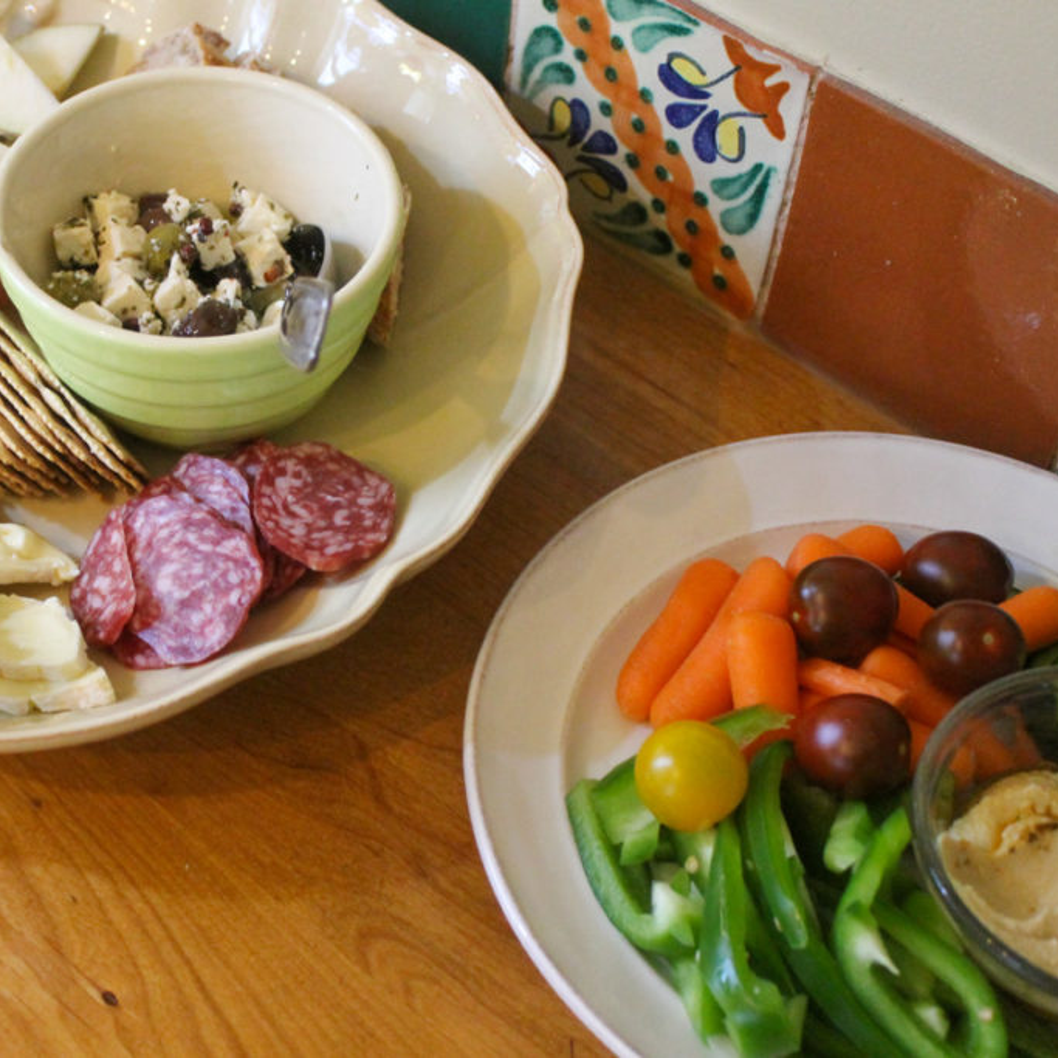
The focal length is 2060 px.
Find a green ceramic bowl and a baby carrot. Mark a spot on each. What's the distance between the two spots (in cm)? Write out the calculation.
Green ceramic bowl: pixel (199, 161), depth ≈ 63.5 cm
Baby carrot: pixel (710, 651), depth ≈ 55.5 cm
Difference in the image plane ≈ 20.4 cm
Depth difference = 63.5 − 55.5 = 8.0 cm
Total distance = √(difference in the image plane² + depth difference²) = √(20.4² + 8.0²) = 21.9 cm
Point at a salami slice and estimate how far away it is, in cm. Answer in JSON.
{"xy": [189, 577], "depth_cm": 55.8}
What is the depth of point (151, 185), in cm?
63.6
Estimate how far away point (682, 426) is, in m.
0.633
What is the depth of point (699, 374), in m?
0.648
